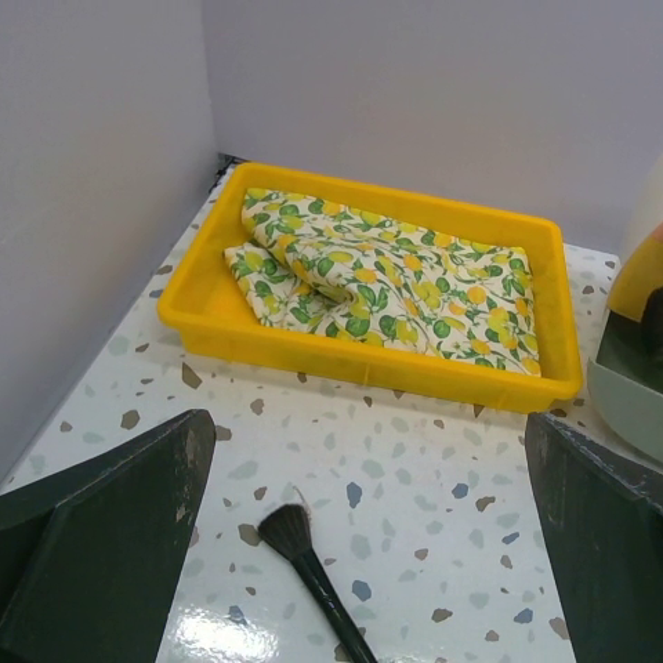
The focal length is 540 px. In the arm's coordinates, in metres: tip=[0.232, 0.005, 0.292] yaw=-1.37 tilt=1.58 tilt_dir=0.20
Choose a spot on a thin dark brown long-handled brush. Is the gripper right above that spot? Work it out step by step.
Thin dark brown long-handled brush: at (283, 528)
Spot straight below the gripper: (325, 654)
Offset right in the image ≈ -0.036 m
Offset up in the image ≈ 0.079 m
Image right, in the arm's axes = (cos(yaw), sin(yaw)) = (cos(-1.37), sin(-1.37)) = (0.199, -0.980)
Image up, in the arm's axes = (-sin(yaw), cos(yaw)) = (0.980, 0.199)
Move = offset right × image right + offset up × image up = -0.036 × (0.199, -0.980) + 0.079 × (0.980, 0.199) = (0.070, 0.051) m
Target = tip + move = (0.232, 0.005) + (0.070, 0.051) = (0.302, 0.056) m
Distance to move = √(0.070² + 0.051²) = 0.087 m
Lined up (within 0.02 m)? 0.087 ≥ 0.02, so no
